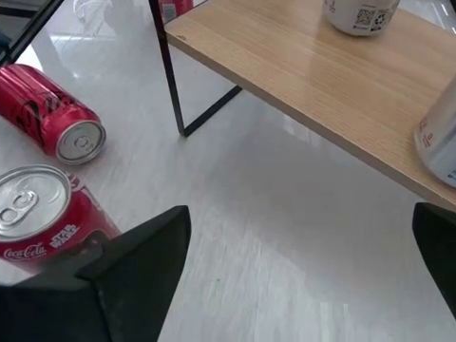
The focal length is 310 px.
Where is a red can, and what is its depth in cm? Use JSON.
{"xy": [24, 96], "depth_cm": 30.9}
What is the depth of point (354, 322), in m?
0.29
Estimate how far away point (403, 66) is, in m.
0.27
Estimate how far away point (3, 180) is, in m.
0.20
